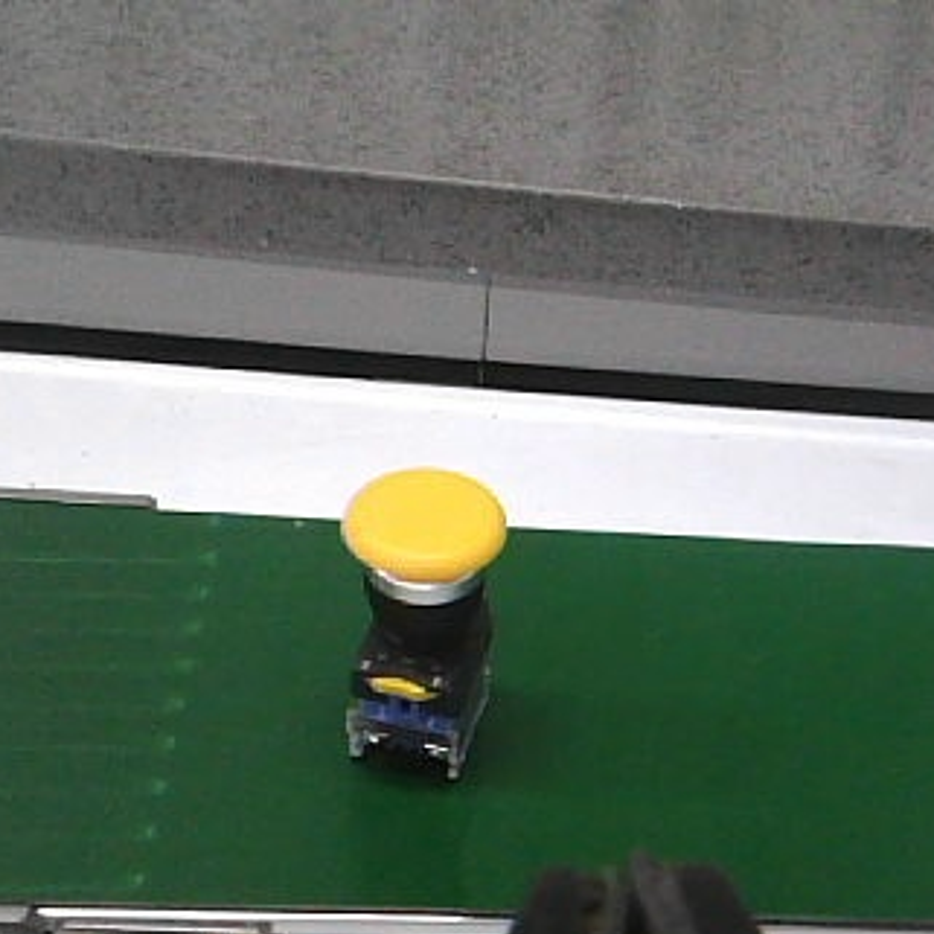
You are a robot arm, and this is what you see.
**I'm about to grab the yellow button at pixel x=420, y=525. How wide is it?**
Approximately 1.4 inches

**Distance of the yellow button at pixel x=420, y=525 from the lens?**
Approximately 13.0 inches

